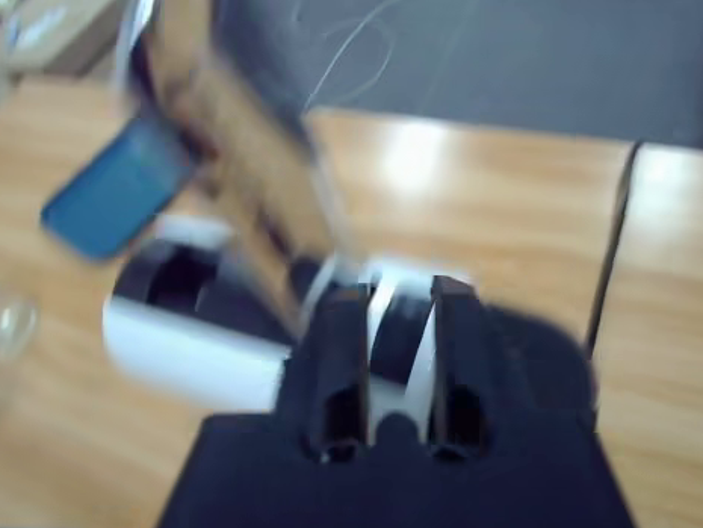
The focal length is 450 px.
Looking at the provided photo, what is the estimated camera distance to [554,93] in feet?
5.330

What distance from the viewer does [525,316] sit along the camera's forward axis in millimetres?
240

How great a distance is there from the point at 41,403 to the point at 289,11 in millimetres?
2246

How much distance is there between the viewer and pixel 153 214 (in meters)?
0.610

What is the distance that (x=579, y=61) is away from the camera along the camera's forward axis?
1679mm

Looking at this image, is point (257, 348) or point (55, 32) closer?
point (257, 348)

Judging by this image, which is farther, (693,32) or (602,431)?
(693,32)

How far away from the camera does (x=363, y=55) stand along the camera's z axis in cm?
199.2

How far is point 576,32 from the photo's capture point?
5.795ft

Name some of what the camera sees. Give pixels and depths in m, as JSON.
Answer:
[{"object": "machine", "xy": [201, 350], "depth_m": 0.231}]

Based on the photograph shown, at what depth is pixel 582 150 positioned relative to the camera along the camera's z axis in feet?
1.639

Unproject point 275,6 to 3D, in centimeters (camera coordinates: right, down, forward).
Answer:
(-35.8, -123.9, 234.9)

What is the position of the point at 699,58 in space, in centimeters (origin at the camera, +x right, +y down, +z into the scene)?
(123.9, -73.9, 155.4)

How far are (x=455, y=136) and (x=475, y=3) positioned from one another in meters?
1.793

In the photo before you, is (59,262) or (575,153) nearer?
(575,153)

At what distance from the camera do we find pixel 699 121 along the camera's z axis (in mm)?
1410

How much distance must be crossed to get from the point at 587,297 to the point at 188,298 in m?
0.351

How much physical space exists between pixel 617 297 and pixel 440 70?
163.8 cm
